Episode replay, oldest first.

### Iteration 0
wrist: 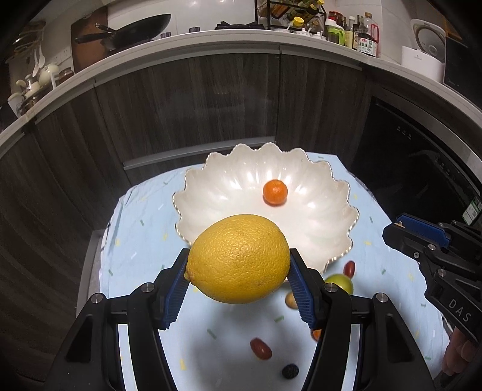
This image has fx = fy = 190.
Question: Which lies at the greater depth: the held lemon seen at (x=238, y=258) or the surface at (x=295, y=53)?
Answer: The surface at (x=295, y=53).


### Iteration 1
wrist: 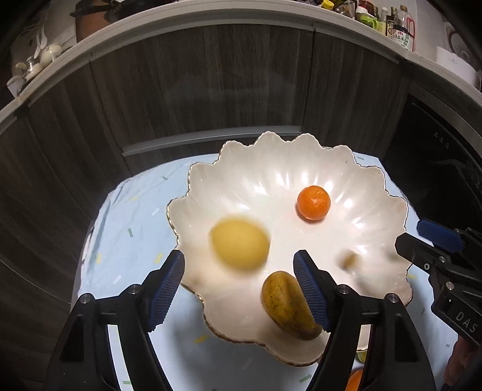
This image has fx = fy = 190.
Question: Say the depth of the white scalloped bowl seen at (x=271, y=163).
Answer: 26.2 centimeters.

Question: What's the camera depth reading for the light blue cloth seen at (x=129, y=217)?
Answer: 24.5 centimeters.

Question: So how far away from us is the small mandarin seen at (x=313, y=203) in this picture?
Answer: 21.3 centimeters.

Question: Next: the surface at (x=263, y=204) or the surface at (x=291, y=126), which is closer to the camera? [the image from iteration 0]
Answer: The surface at (x=263, y=204).

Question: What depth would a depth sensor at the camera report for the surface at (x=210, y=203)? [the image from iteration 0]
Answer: 32.6 centimeters.


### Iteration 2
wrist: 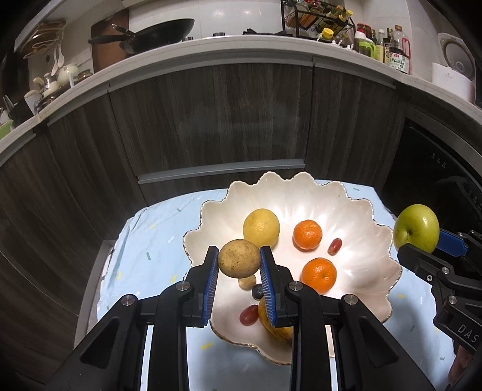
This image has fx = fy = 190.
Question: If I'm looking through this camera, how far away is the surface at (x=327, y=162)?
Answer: 58.8 centimeters.

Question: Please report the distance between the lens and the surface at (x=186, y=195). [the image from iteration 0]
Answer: 28.9 centimeters.

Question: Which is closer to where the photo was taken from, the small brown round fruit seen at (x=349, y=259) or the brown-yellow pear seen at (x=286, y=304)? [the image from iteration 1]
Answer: The brown-yellow pear.


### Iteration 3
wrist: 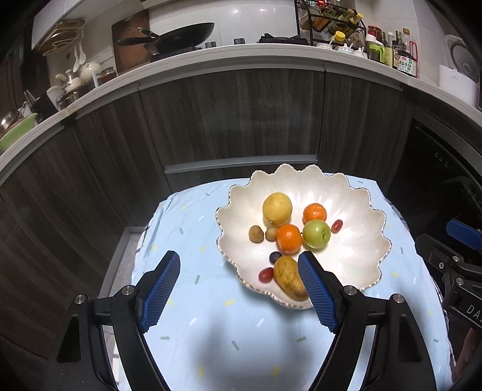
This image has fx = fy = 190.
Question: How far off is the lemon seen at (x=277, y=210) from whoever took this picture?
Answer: 30.3 centimeters.

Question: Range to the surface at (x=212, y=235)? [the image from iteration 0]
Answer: 9.6 centimeters.


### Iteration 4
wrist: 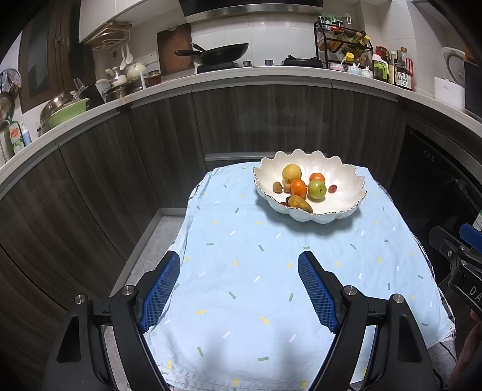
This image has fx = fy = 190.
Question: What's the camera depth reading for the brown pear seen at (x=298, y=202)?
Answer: 36.8 centimeters.

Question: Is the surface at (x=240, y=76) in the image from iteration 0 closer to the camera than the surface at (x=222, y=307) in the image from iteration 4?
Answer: No.

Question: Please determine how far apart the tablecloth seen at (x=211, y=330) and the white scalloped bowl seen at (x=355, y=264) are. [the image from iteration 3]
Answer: 24.2 centimeters.

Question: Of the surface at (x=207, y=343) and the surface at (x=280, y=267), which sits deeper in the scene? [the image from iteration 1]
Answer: The surface at (x=280, y=267).

